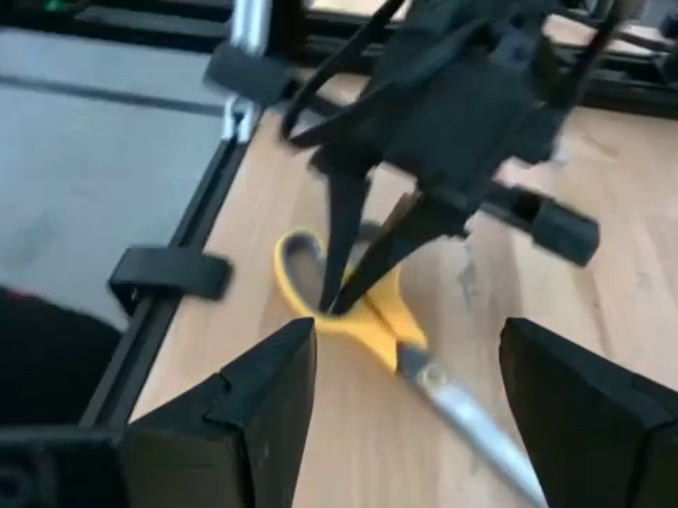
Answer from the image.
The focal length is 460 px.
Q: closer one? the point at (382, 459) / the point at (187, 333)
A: point at (382, 459)
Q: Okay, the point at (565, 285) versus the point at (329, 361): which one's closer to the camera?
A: point at (329, 361)
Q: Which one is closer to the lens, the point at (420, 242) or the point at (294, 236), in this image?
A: point at (420, 242)
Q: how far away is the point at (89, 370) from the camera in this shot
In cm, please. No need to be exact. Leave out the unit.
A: 21
